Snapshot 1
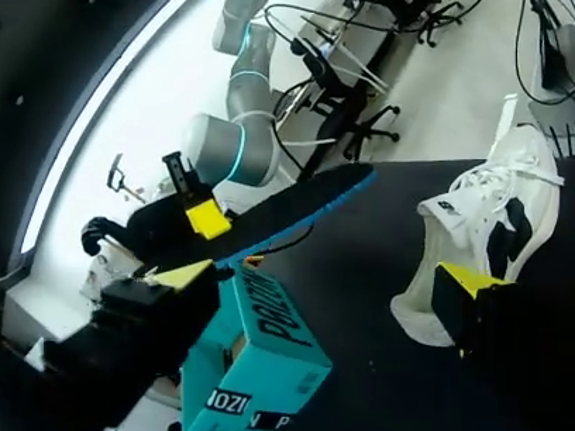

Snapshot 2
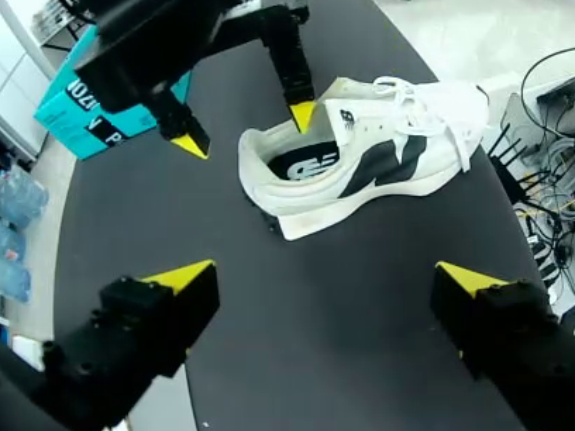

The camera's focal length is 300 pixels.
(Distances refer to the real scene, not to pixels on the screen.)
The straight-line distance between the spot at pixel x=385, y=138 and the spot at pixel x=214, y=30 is 0.6 feet.
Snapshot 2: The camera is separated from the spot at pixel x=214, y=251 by 1.1 feet.
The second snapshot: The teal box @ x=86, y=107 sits 1.3 feet from the camera.
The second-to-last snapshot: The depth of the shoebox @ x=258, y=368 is 1.3 feet.
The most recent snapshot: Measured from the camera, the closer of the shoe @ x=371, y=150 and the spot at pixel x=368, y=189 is the shoe @ x=371, y=150.
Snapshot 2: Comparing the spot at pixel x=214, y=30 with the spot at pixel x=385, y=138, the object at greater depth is the spot at pixel x=385, y=138.
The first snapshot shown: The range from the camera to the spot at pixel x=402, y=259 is 1.5 feet.
